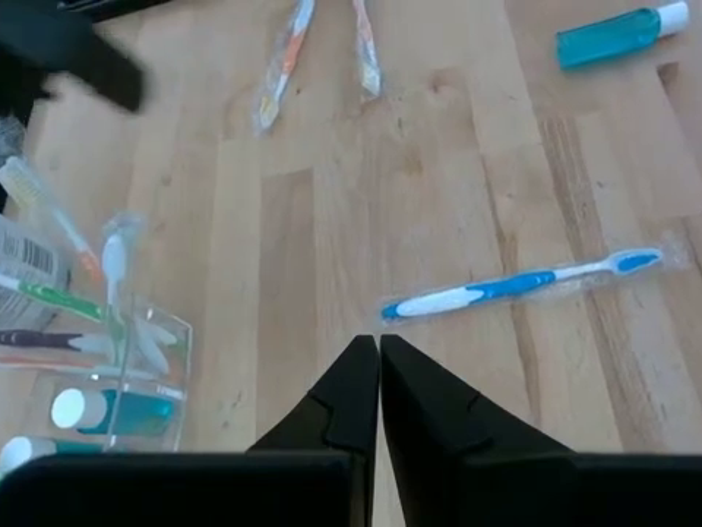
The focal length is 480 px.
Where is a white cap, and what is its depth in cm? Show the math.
Position in the image: (81, 404)
Endpoints: (79, 390), (79, 426)
Span in pixels = 426 - 390 = 36 px
Real span ≈ 2.1 cm
Depth = focal length × real span / span in pixels = 480 × 2.1 / 36 = 28.0 cm
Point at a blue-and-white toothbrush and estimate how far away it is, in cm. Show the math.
Position in the image: (633, 261)
Endpoints: (381, 313), (662, 255)
Span in pixels = √((662 - 381)² + (313 - 255)²) = 287 px
Real span ≈ 18.6 cm
Depth = focal length × real span / span in pixels = 480 × 18.6 / 287 = 31.1 cm
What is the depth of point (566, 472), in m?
0.035
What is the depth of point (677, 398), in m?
0.279
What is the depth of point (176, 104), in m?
0.494
